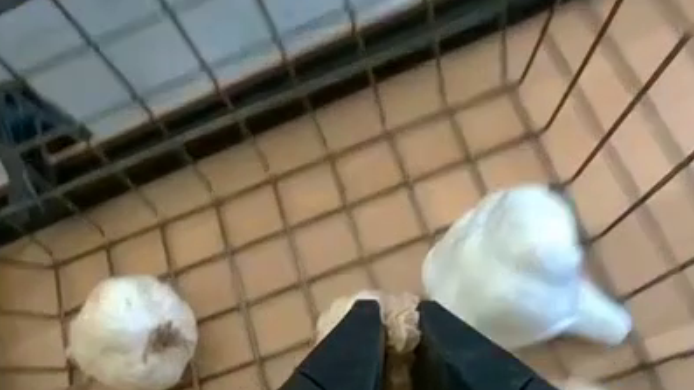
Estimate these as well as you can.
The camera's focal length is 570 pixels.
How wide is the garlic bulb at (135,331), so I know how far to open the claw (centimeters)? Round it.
5 centimeters
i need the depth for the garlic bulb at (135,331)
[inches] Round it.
8 inches
